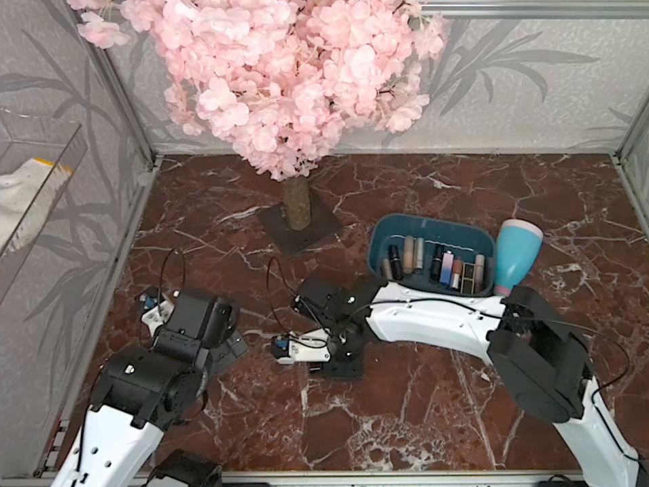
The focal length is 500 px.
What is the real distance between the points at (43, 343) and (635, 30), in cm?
128.2
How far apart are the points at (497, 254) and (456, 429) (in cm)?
33.4
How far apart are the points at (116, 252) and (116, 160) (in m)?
0.210
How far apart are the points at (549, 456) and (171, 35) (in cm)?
83.7
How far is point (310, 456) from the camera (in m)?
0.803
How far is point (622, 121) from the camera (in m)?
1.212
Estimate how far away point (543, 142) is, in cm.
126.6
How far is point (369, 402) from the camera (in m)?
0.859
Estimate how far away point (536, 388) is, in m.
0.510
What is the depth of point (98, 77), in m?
1.057
